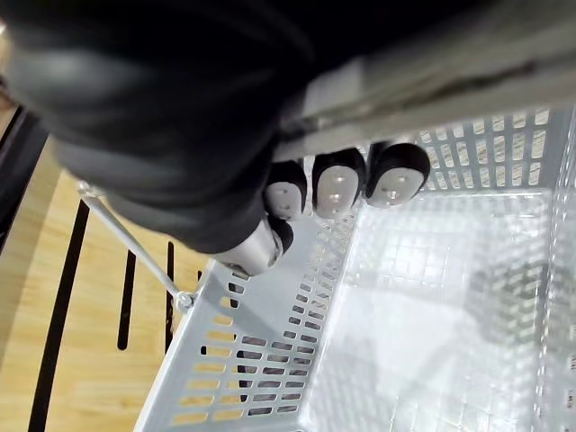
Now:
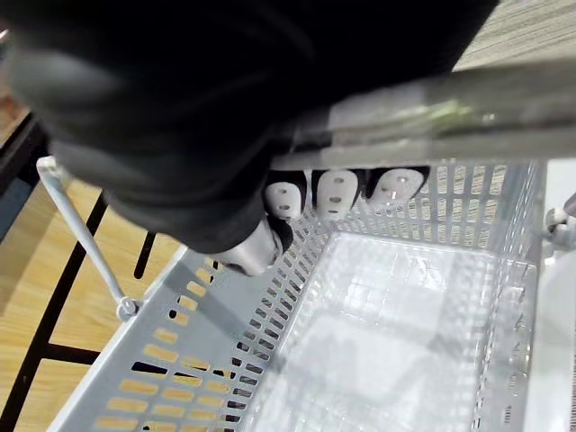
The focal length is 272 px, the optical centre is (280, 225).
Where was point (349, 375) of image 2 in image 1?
[366, 378]
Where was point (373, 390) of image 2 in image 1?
[391, 386]
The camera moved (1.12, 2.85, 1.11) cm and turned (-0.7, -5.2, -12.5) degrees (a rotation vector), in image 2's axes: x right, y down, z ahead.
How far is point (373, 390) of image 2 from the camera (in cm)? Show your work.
In image 1: (391, 386)
Lens distortion: small
With the camera's turn undone = (391, 386) rotated by (0.7, 5.2, 12.5) degrees = (381, 411)
Parallax in y = 411 − 390 = 21 px
Pixels from centre = 411 − 225 = 186 px
Depth = (focal length × move down − pixels from centre × move ahead) ÷ parallax = (272 × 2.85 − 186 × 1.11) ÷ 21 = (775.2 − 206.46) ÷ 21 = 568.74 ÷ 21 = 27.1 cm
